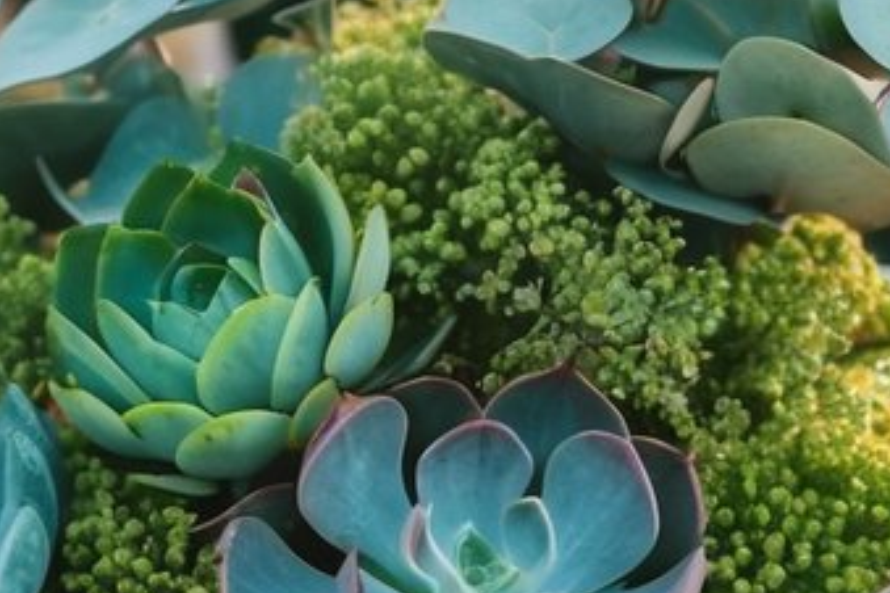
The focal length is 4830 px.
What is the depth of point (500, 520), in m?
1.017
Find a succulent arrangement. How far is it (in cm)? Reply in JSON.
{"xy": [418, 339], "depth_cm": 109.2}
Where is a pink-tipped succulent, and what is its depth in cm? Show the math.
Pixel: (481, 581)
Endpoints: (219, 560), (699, 591)
Span in the image = √((699 - 219)² + (591 - 560)²) = 481 px
True span ≈ 10.0 cm
Distance from the camera = focal length × true span / span in the image = 4830 × 10.0 / 481 = 100.4 cm
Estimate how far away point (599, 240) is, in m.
1.090
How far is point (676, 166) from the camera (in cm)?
110.9
